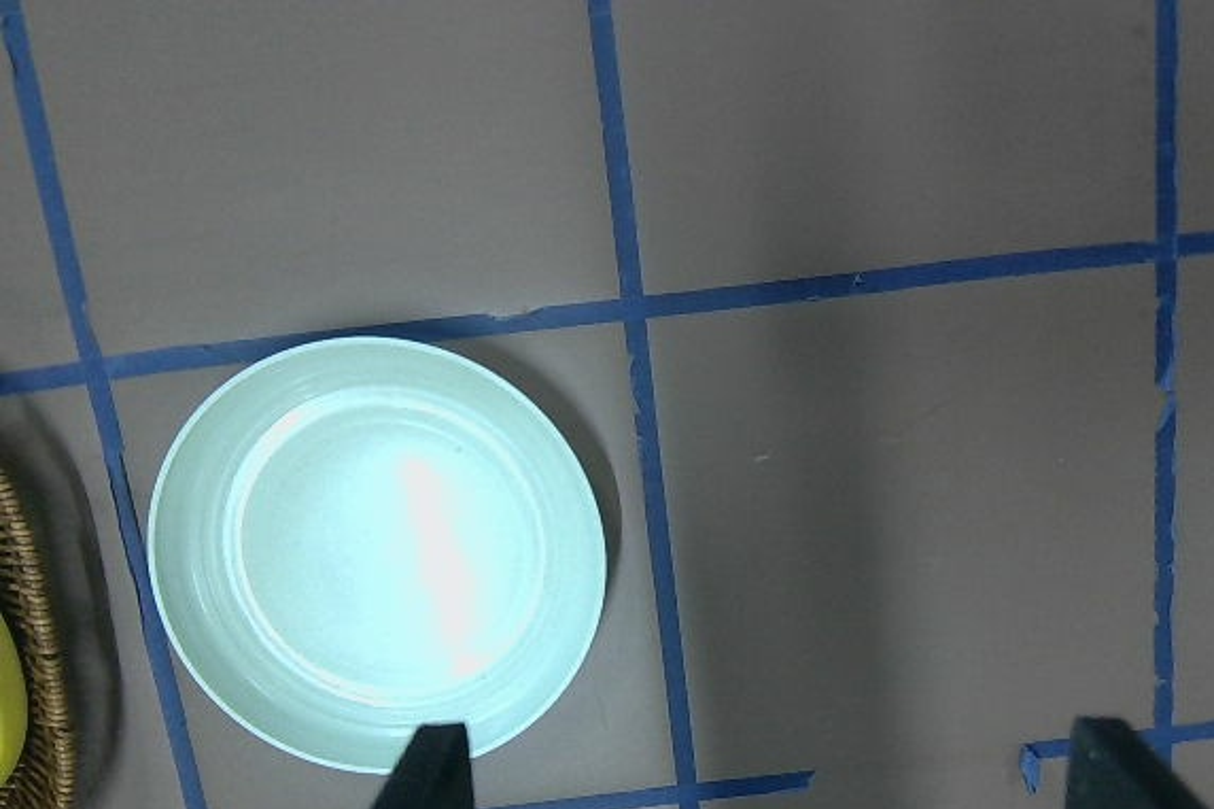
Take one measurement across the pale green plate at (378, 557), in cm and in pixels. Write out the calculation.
True size ≈ 19.7 cm
Edges: (156, 590), (596, 512)
Apparent size = √((596 - 156)² + (590 - 512)²) = 447 px
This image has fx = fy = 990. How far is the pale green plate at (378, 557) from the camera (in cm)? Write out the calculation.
Distance = focal length × true size / apparent size = 990 × 19.7 / 447 = 43.6 cm
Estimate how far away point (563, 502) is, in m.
0.442
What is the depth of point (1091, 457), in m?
0.462
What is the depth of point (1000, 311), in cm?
44.5
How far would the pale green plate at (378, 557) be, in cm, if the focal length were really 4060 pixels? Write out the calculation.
Distance = focal length × true size / apparent size = 4060 × 19.7 / 447 = 178.9 cm
